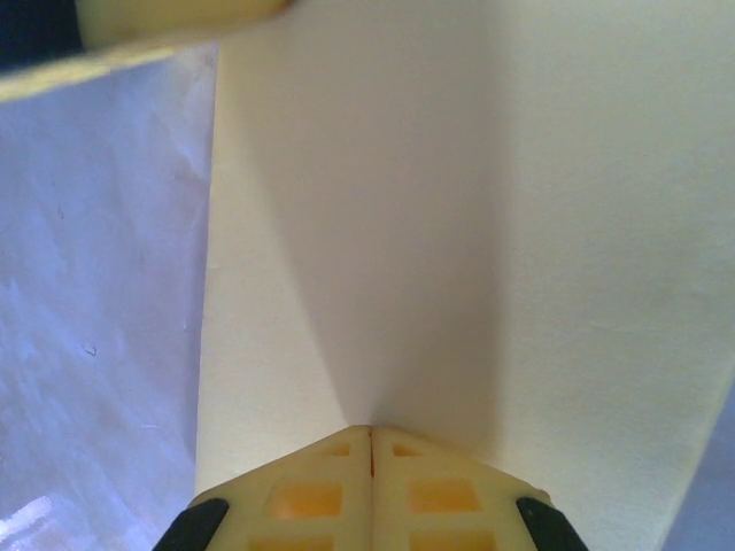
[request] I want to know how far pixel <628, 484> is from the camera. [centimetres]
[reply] 7.1 cm
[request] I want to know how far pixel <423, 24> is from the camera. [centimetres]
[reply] 7.1 cm
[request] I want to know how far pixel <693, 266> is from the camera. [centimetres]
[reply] 6.0 cm
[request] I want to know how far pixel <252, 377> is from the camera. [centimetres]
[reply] 10.7 cm
